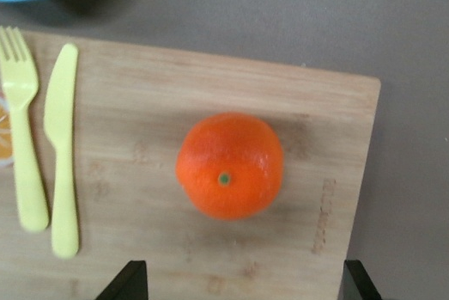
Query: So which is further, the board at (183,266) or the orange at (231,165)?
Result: The board.
